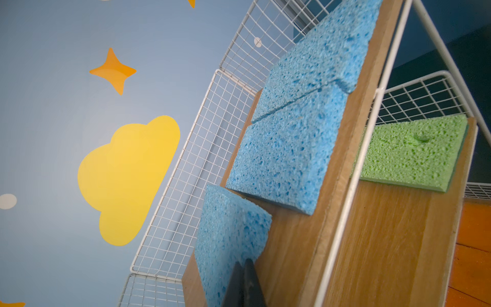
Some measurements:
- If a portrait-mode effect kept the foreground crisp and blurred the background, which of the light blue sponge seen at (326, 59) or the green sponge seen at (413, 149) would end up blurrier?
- the green sponge
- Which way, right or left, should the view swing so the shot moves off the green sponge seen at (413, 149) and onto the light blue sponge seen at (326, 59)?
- left
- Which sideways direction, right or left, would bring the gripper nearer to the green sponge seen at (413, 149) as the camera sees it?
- right
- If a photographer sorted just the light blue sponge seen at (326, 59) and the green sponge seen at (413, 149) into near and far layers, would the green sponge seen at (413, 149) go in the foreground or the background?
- the background
